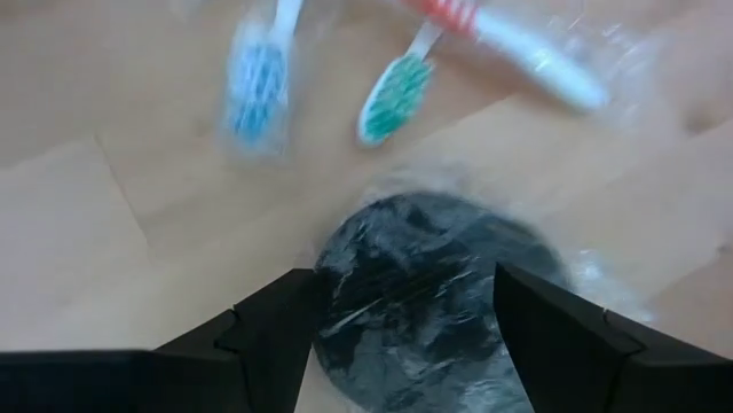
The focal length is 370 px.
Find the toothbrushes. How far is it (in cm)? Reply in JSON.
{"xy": [395, 99], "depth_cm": 12.3}
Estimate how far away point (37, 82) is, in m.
0.112
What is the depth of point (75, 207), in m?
0.112
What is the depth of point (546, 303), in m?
0.079
